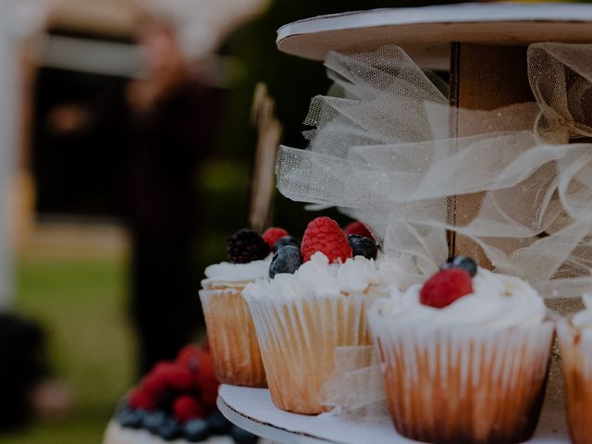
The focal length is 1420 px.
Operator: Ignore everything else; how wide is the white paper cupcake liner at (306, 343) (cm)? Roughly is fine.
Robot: 6
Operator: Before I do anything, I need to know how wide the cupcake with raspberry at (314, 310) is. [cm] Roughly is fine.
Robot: 6
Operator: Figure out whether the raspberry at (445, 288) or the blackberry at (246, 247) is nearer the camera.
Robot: raspberry
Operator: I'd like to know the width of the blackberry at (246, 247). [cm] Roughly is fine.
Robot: 2
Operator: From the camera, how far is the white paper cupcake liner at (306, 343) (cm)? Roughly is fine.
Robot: 63
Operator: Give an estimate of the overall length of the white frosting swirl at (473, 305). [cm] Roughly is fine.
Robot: 7
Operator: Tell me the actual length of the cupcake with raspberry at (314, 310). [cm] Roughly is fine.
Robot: 8
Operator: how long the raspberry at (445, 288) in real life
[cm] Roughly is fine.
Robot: 2
